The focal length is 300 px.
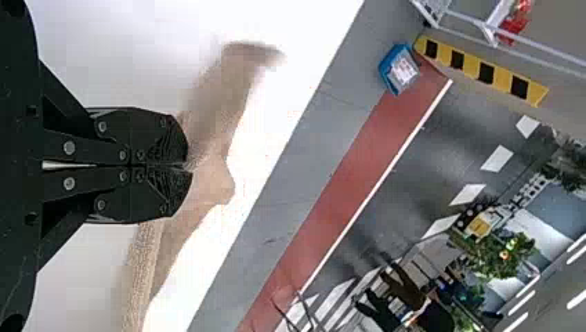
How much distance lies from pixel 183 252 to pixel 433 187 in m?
4.590

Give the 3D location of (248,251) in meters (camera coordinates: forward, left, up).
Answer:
(2.290, 0.344, -0.660)

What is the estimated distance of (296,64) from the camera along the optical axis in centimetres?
43.6

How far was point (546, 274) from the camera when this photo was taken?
1005.1cm

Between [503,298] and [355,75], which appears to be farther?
[503,298]

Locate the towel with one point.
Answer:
[213,180]

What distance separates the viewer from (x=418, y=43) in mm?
1977

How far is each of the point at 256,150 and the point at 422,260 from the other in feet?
26.339

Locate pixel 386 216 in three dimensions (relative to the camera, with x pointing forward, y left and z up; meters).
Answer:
(3.956, -1.232, -0.683)

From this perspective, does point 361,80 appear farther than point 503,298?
No

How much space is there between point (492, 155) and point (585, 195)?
7821mm

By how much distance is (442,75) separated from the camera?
8.304 feet

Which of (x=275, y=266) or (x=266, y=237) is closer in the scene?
(x=266, y=237)

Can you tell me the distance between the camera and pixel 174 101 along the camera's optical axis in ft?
1.190

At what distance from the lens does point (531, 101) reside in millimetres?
1579

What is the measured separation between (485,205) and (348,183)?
834.1 cm

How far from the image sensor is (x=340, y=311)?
5848 millimetres

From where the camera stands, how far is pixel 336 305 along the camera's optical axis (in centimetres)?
525.9
